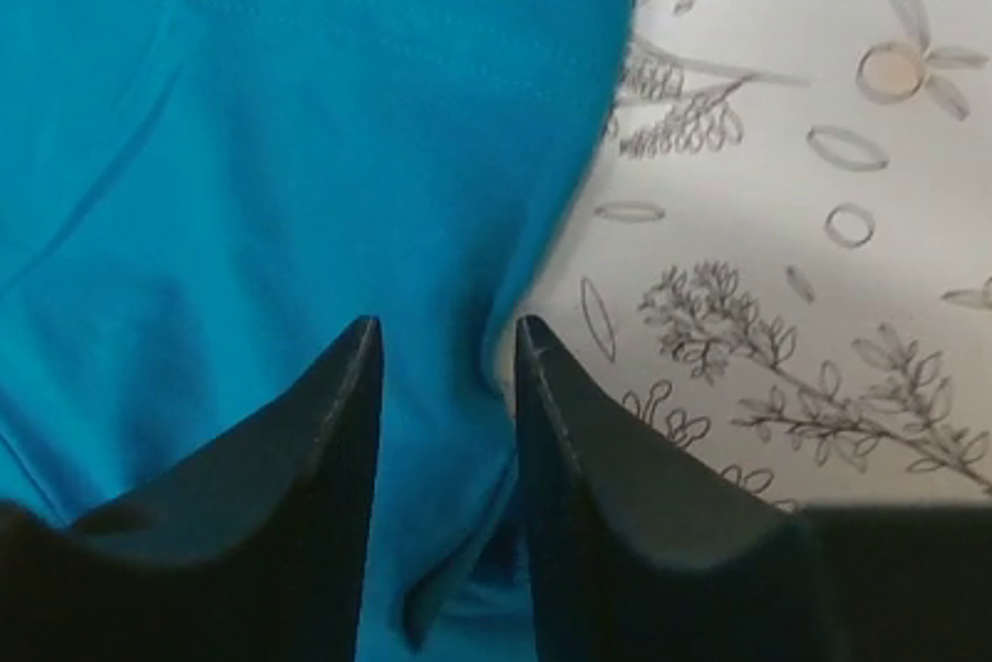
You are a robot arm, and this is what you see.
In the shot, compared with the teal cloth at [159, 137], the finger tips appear lower.
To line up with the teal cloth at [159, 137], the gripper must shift left.
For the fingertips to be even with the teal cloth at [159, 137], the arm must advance 53 millimeters.
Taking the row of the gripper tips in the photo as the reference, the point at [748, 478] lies below it.
